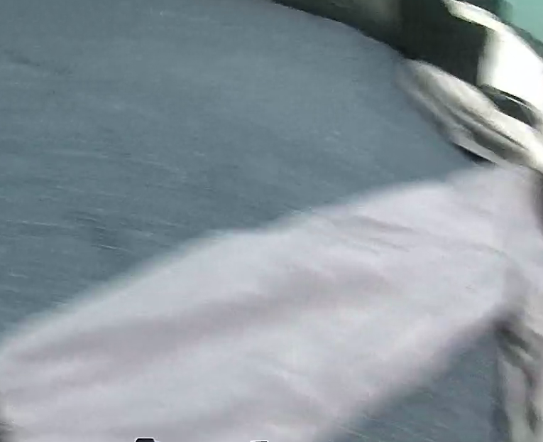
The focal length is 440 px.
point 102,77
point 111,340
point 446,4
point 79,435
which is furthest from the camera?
point 446,4

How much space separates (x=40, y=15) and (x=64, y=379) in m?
0.524

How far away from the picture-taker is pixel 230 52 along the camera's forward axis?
54.2 centimetres

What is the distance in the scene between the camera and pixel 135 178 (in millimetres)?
310

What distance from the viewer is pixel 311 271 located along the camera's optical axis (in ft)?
0.847

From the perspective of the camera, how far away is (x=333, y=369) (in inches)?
9.18

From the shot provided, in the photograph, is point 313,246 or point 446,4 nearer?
point 313,246

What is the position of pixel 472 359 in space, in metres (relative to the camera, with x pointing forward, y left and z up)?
(0.308, -0.162, -0.097)

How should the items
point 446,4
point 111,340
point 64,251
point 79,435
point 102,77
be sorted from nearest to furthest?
point 79,435, point 111,340, point 64,251, point 102,77, point 446,4

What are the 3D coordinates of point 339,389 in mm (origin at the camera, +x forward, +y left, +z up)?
(230, -40, -92)

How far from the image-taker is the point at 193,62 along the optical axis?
487 mm

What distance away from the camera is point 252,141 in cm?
39.8

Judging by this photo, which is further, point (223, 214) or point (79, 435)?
point (223, 214)

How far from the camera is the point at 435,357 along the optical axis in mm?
291

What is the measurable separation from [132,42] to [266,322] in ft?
1.339

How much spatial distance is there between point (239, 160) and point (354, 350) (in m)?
0.191

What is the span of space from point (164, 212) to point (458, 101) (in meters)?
0.545

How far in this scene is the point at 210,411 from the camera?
18.8 cm

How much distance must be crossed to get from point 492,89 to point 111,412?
0.727m

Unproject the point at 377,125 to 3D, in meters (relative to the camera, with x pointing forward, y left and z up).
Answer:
(0.525, -0.132, 0.122)

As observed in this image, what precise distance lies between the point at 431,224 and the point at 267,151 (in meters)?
0.156

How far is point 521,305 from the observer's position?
343 millimetres

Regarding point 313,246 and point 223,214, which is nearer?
point 313,246
